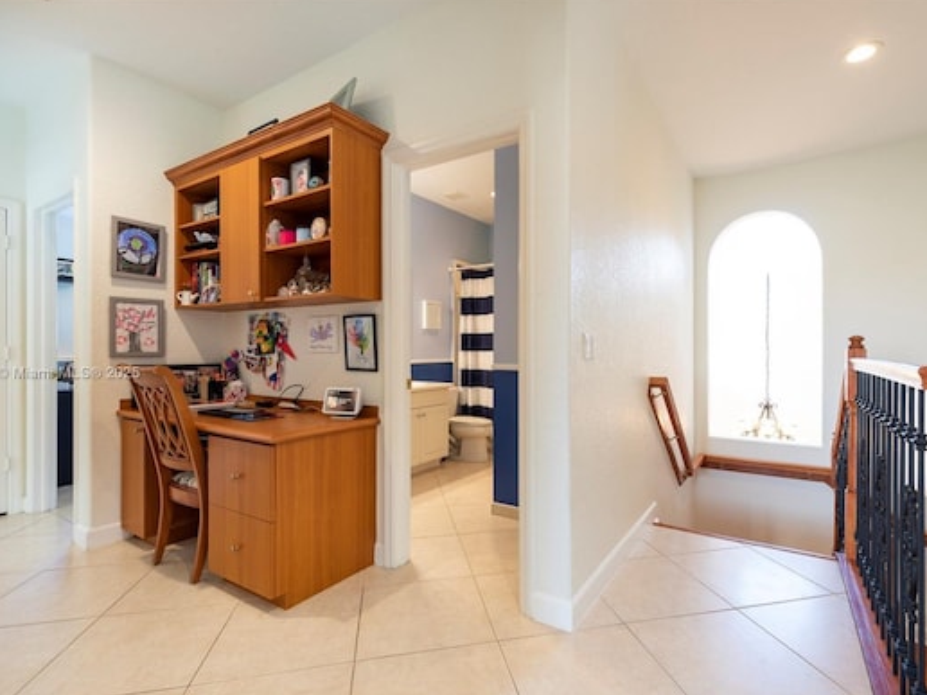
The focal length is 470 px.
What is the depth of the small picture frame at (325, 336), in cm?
258.2
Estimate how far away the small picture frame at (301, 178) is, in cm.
232.8
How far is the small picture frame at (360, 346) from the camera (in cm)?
241.0
